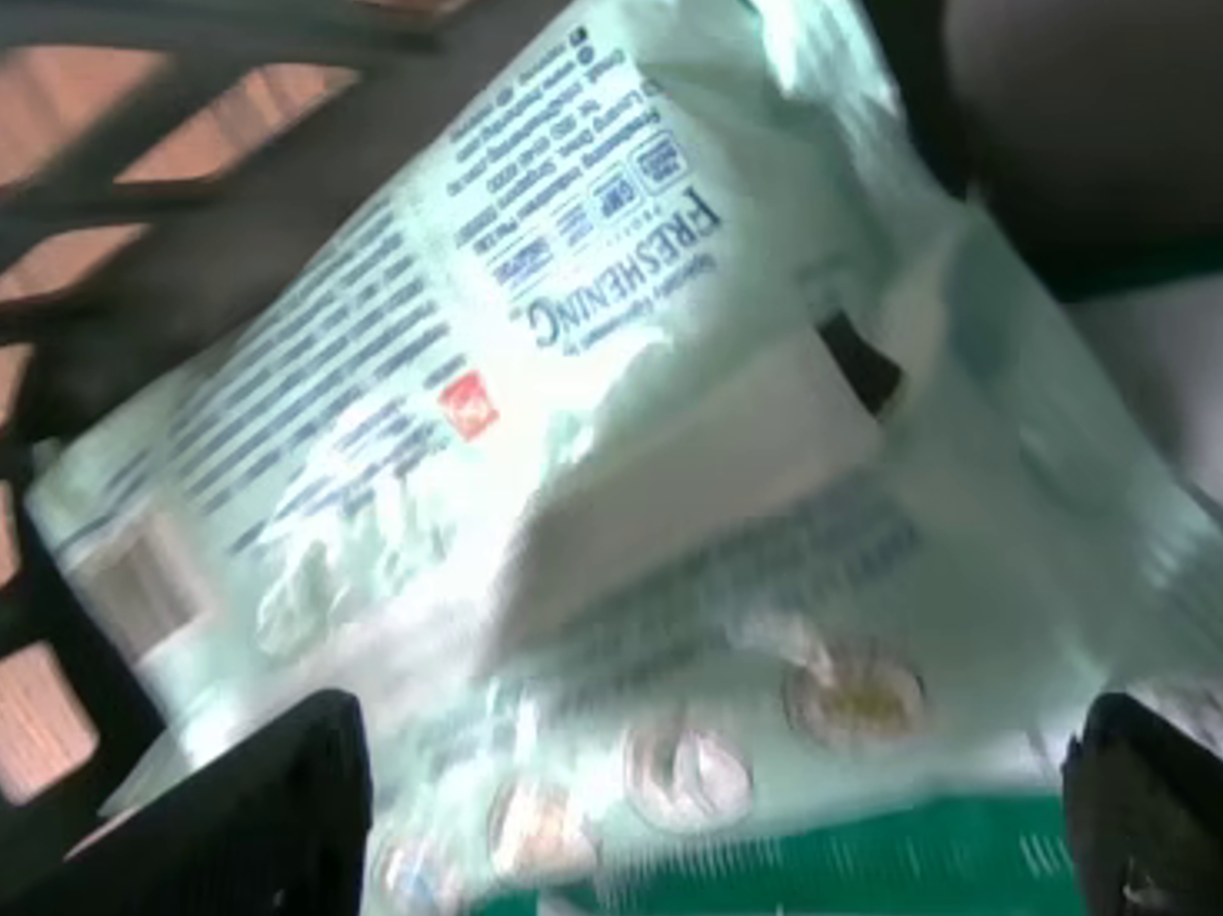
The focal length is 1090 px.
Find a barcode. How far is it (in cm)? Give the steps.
Position in the image: (141, 591)
Edge pixels: (111, 549), (173, 636)
Size in the image = √((173 - 111)² + (636 - 549)²) = 107 px
Real size ≈ 1.3 cm
Distance from the camera = focal length × real size / size in the image = 1090 × 1.3 / 107 = 13.2 cm
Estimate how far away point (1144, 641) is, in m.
0.091
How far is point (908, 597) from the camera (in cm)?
8.8
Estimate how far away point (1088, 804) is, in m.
0.091
